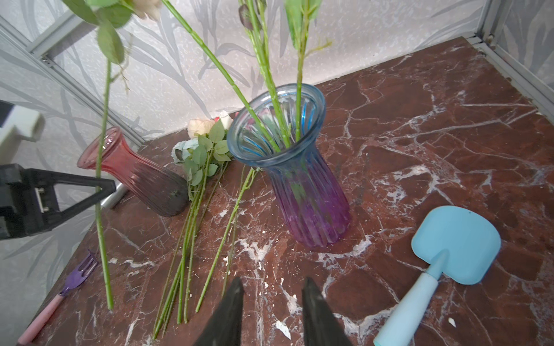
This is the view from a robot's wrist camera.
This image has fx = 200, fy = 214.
Q: To crop this photo so the light blue shovel at pixel column 456, row 240 is cut out but the vase at pixel column 310, row 197 stays in, which side should be trimmed: right or left?
A) right B) left
A: A
Q: If the camera rolled a full turn around its lens axis, which side of the image would the light blue shovel at pixel column 456, row 240 be on, right or left?
A) left B) right
A: B
